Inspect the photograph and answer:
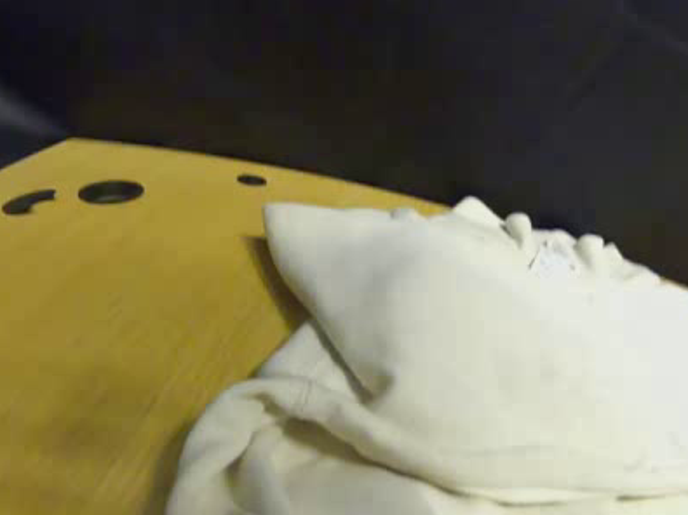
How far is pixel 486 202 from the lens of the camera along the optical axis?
1.600 feet

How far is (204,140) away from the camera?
1.648 feet

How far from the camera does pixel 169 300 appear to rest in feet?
0.991

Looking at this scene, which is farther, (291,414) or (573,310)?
(573,310)

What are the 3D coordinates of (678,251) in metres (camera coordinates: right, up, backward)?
(0.307, 0.026, -0.458)

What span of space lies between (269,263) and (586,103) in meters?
0.280

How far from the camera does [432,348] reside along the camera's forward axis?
0.256 m

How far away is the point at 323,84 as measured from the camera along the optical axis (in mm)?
439

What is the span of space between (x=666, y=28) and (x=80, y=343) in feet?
1.470

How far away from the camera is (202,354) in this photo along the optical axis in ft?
0.868

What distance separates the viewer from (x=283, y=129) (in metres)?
0.480

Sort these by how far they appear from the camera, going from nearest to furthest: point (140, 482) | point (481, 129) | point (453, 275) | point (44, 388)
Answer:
point (140, 482) → point (44, 388) → point (453, 275) → point (481, 129)

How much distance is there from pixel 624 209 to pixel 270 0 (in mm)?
348

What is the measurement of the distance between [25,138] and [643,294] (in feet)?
1.992

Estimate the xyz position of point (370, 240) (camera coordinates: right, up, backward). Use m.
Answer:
(0.015, 0.011, -0.327)

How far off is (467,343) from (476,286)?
0.050 m

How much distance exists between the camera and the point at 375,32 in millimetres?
399

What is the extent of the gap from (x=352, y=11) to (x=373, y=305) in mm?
268

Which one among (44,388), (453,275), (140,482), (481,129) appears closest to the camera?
(140,482)

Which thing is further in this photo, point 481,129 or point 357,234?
point 481,129

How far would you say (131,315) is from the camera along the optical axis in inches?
11.19

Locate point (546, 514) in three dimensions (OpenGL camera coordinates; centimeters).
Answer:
(8.8, -11.9, -20.1)
